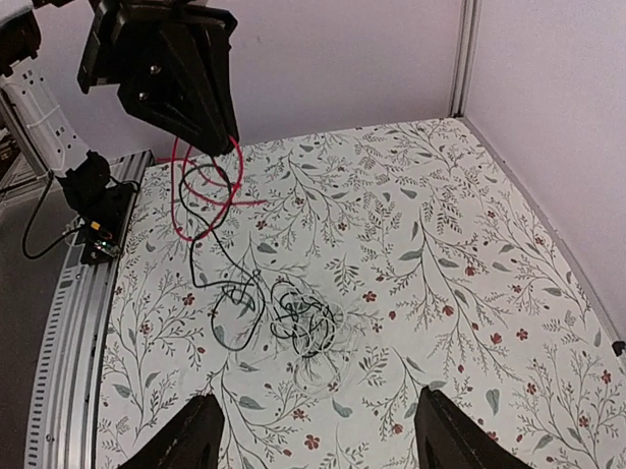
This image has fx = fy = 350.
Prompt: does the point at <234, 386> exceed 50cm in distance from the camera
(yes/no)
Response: no

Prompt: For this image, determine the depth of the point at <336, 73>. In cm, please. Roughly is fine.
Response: The point at <336, 73> sits about 67cm away.

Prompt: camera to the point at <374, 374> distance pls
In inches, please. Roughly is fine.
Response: Close to 15in.

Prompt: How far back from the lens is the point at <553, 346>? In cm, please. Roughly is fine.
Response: About 36cm.

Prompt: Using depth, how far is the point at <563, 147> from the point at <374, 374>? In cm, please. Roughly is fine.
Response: Looks like 46cm.

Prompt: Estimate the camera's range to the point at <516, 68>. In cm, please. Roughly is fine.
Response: The camera is 51cm from the point at <516, 68>.

